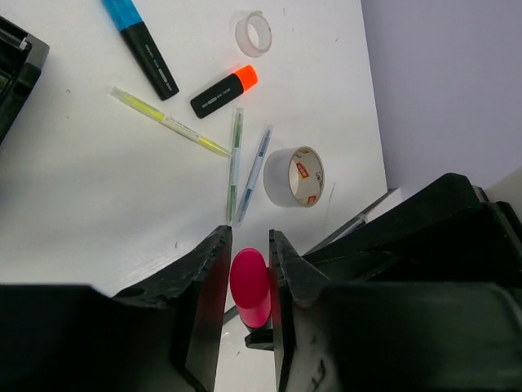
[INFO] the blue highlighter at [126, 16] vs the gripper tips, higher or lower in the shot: Higher.
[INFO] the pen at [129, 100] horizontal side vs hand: Left.
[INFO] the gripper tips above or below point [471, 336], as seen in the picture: Above.
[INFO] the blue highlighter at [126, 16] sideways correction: 5 inches to the left.
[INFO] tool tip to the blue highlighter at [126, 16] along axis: 9 inches.
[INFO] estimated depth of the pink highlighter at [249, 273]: 5 inches.
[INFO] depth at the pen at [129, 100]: 12 inches.
